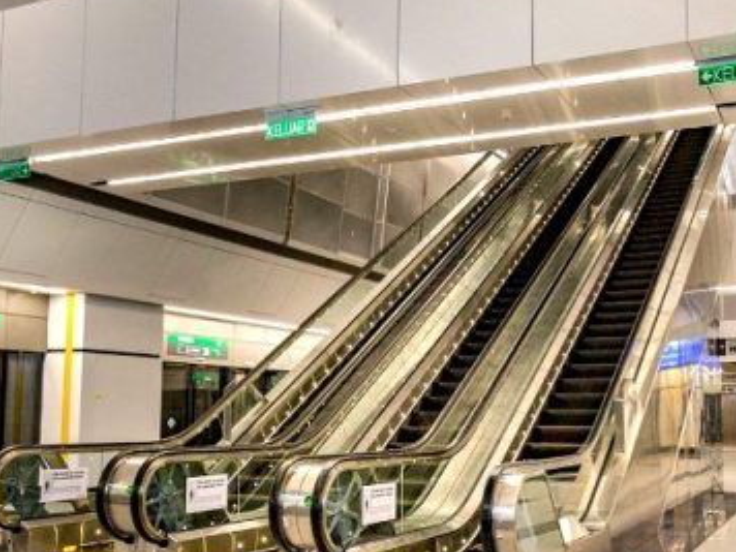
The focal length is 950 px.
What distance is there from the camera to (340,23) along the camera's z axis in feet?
27.2

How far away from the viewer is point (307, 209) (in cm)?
1553

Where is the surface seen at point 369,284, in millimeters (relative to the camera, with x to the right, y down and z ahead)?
(26, 134, 12719)

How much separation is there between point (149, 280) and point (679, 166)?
8.97m

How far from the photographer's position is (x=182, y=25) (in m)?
9.12

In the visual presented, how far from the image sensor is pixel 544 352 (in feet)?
33.3

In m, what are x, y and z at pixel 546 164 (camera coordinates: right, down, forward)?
(3.00, -1.83, 15.88)

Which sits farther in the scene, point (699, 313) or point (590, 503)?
point (699, 313)

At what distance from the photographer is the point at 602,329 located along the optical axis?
1139 centimetres

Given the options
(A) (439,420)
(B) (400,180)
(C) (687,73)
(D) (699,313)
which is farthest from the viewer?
(B) (400,180)

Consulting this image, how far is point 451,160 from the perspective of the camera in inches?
779

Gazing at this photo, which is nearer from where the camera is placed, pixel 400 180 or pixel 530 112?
pixel 530 112

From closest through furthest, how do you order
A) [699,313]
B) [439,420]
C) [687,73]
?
[687,73]
[439,420]
[699,313]

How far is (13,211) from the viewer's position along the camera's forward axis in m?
11.2

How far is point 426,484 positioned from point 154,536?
235 cm

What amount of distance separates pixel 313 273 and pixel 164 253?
346 cm

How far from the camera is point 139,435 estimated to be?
13.4 metres

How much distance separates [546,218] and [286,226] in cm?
406

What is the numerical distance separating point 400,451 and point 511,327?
13.6 feet

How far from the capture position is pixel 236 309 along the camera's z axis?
1504cm

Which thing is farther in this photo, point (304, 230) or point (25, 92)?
point (304, 230)

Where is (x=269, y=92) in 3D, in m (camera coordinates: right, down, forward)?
(-0.86, -1.61, 8.52)

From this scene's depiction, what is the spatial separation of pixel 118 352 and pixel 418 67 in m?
7.13
